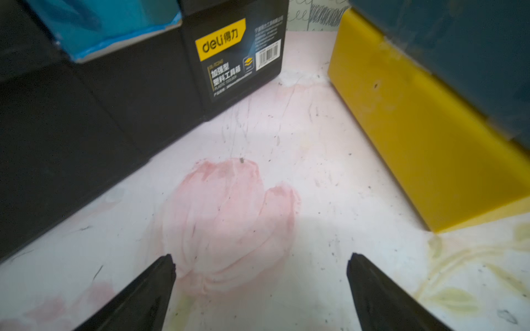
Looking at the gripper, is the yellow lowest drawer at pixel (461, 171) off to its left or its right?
right
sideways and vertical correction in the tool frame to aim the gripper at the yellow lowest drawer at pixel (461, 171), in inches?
right by 4.8, then up by 1.2
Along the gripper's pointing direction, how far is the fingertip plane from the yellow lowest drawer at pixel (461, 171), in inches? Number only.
1.4
